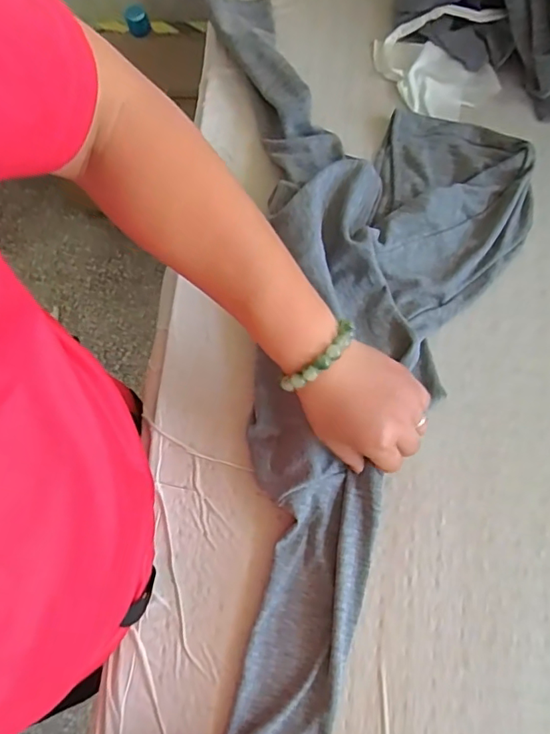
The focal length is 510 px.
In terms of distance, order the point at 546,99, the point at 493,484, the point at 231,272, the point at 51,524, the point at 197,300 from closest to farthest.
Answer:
the point at 51,524 → the point at 231,272 → the point at 493,484 → the point at 197,300 → the point at 546,99

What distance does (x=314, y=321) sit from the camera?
0.39 metres

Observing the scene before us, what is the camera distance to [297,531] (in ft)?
1.52

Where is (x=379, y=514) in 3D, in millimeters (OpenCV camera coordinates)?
(98, 139, 464)

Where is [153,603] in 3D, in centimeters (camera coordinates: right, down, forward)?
(-11.3, 21.9, 46.0)

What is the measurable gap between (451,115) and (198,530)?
54.0cm

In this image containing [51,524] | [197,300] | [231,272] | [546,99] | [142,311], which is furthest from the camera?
[142,311]

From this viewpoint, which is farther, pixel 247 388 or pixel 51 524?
pixel 247 388

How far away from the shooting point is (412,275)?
0.51m

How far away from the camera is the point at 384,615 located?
44.3 centimetres

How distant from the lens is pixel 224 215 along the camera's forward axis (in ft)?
1.12

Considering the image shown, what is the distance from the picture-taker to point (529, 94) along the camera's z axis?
0.62 m

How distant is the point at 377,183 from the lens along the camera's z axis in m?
0.56

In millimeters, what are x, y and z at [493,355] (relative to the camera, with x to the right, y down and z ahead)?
(224, -11, 513)

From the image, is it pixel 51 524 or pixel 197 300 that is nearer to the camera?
pixel 51 524

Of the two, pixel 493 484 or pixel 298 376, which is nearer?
pixel 298 376

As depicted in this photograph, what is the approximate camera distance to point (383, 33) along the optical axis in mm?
649

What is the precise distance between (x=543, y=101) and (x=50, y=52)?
55.3 centimetres

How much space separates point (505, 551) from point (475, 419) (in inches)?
5.03

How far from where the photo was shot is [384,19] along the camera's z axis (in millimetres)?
649

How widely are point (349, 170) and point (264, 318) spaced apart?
0.817 feet

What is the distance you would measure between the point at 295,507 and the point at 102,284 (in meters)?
1.24

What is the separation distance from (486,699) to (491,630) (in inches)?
2.27
